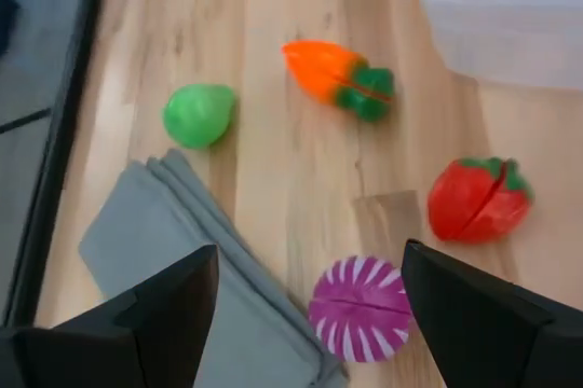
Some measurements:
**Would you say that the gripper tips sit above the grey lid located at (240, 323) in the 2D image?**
Yep

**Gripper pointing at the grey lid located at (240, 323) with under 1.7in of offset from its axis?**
Nope

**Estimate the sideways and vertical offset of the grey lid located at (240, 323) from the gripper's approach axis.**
Left: 1.3in; down: 3.7in

